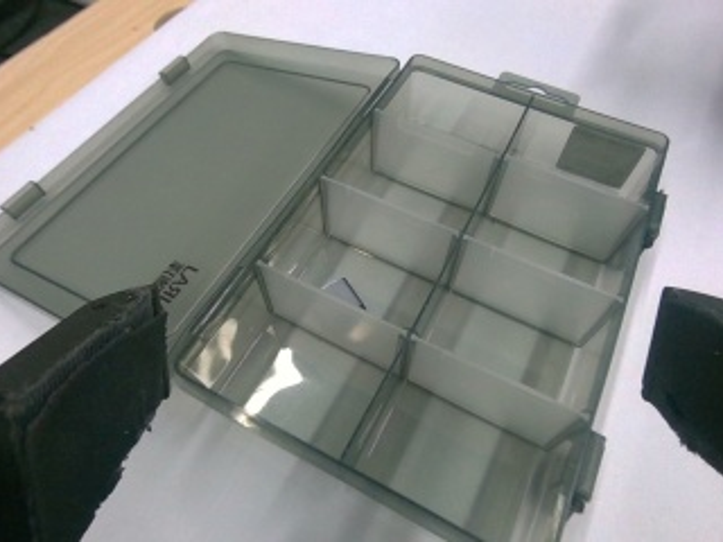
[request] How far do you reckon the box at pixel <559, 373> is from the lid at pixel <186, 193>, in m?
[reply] Around 0.200 meters.
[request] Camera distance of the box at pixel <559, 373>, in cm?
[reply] Around 20.6 centimeters.
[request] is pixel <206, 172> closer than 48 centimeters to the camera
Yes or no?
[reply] Yes.
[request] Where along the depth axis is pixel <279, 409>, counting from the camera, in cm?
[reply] Around 19.7 centimeters.
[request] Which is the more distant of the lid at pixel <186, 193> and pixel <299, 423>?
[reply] The lid at pixel <186, 193>.
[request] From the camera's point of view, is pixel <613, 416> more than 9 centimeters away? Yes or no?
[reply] Yes.
